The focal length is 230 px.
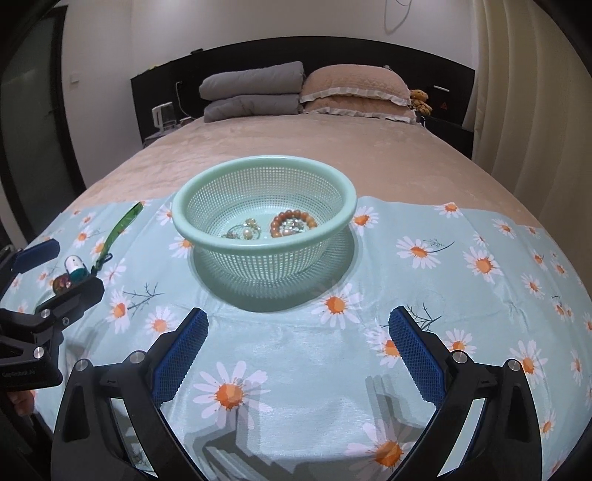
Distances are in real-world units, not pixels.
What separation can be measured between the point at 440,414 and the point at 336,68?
1559mm

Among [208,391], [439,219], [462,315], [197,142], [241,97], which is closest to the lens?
[208,391]

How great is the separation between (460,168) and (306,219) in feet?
1.87

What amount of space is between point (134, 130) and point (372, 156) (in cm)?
228.5

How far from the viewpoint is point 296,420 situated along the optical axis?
0.14m

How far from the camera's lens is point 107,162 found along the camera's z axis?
138.9 cm

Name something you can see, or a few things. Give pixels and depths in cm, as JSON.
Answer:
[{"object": "bed", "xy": [296, 140], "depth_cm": 65.7}, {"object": "pearl earrings", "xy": [246, 231], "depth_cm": 30.6}, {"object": "basket", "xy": [264, 207], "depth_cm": 34.9}]

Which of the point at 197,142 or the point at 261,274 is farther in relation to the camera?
the point at 197,142

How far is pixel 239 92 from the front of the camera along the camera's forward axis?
1.10m

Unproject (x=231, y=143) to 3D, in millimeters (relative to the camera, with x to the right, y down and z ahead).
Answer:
(-209, -340, 677)

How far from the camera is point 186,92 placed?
1429 mm

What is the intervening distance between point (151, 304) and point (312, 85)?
4.507 ft

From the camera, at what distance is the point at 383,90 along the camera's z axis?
99.7 cm

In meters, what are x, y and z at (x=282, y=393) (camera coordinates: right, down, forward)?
(-0.010, 0.117, 0.155)

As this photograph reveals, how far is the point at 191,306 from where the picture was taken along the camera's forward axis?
0.22 meters

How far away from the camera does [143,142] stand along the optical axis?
5.829 feet

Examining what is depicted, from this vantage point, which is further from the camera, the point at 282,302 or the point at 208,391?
the point at 282,302

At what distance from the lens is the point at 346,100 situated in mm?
1115
